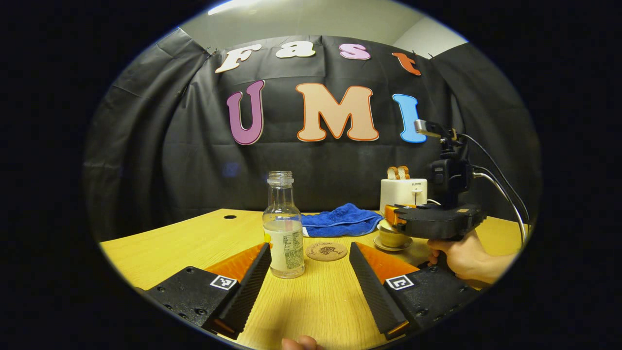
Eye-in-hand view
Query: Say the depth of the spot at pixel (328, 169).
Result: The camera is 0.614m from the spot at pixel (328, 169).
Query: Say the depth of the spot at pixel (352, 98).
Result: The camera is 0.582m from the spot at pixel (352, 98).
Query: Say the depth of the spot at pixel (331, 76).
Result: The camera is 0.579m from the spot at pixel (331, 76).
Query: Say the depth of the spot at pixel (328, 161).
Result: The camera is 0.612m from the spot at pixel (328, 161).
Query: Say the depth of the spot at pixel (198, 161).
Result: The camera is 0.622m from the spot at pixel (198, 161).
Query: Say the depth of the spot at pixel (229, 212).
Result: The camera is 0.637m from the spot at pixel (229, 212).
